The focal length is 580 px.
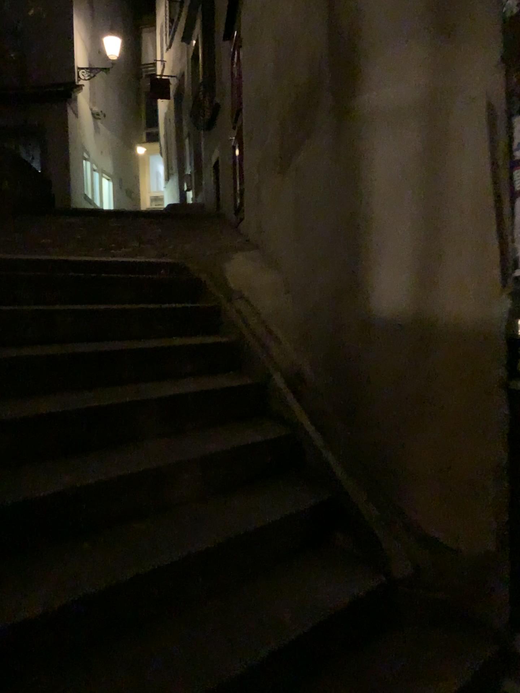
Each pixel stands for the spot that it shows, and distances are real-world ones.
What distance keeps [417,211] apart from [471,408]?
75cm

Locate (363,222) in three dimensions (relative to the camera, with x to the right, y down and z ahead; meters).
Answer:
(0.41, -0.46, 2.25)

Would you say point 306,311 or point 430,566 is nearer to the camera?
point 430,566

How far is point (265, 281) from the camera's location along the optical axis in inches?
146

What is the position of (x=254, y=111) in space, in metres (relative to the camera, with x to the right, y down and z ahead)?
(-0.03, -1.76, 4.44)

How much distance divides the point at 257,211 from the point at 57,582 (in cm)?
340

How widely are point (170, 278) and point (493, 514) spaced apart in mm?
2414

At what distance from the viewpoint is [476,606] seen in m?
1.99

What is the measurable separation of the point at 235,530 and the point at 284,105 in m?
2.63

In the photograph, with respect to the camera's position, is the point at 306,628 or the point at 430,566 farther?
the point at 430,566

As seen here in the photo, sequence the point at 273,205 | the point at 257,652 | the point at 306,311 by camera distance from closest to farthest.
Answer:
the point at 257,652, the point at 306,311, the point at 273,205

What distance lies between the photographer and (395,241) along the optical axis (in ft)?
7.13

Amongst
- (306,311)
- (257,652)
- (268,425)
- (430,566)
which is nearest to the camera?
(257,652)

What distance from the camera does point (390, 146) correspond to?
218 cm

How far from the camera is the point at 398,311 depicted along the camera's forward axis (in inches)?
85.2

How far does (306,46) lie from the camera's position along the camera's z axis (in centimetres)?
284

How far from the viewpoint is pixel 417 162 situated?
213 centimetres

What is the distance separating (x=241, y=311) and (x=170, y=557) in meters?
1.82

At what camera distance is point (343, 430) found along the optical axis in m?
2.48

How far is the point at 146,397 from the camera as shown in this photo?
253 centimetres

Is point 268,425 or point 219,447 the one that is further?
point 268,425

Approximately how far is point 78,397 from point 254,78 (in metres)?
3.11

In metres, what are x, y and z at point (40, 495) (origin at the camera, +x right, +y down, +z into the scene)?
(-0.68, 0.49, 1.79)
